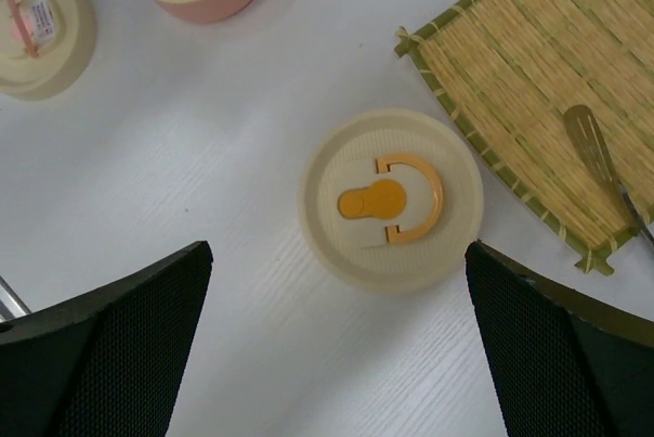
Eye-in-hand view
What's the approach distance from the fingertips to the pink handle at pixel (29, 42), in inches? Still 10.1 inches.
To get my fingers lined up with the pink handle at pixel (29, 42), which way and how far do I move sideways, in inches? Probably 10.7 inches left.
